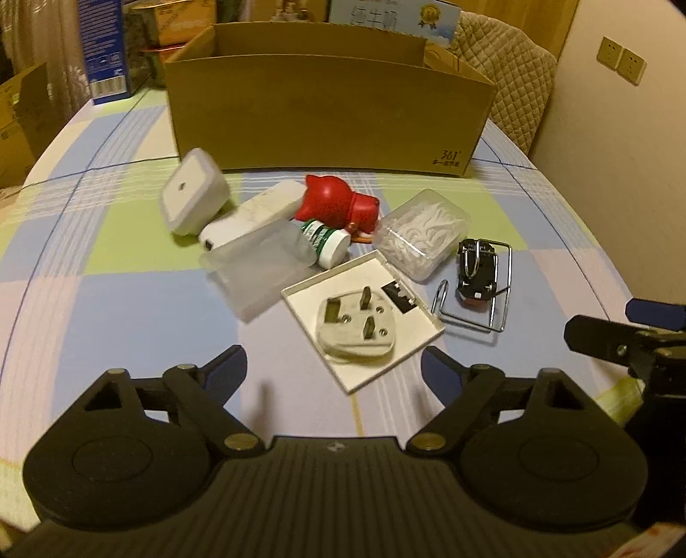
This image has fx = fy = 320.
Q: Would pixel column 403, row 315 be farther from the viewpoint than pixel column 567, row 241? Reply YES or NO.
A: NO
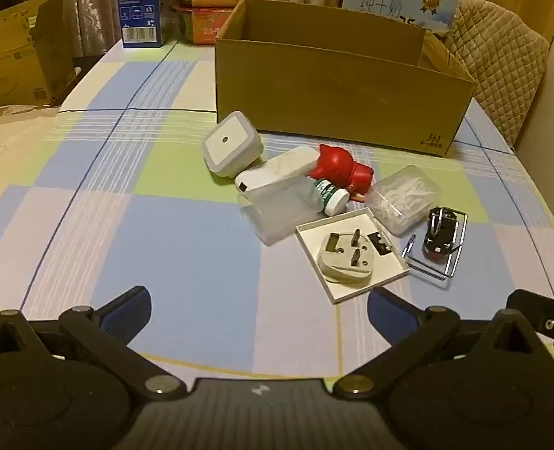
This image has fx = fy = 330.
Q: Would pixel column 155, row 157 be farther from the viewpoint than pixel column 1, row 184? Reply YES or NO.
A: NO
